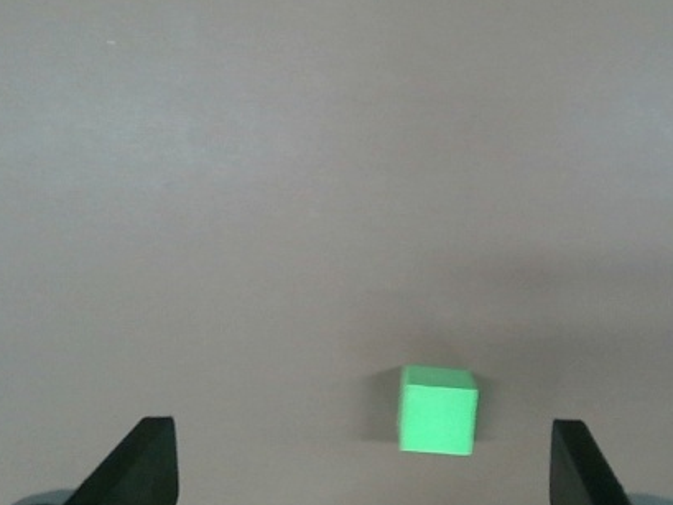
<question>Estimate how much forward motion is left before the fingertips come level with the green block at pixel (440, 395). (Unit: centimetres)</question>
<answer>Around 38.5 centimetres.</answer>
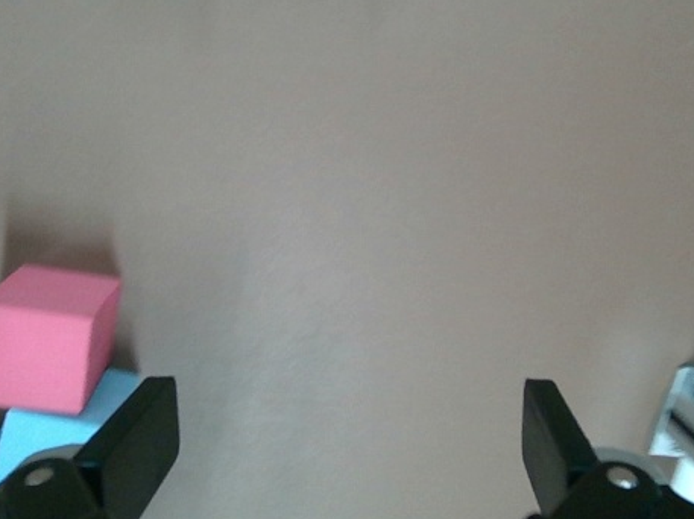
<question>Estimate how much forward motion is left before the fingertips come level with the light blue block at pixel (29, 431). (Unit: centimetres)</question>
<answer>Around 14.6 centimetres.</answer>
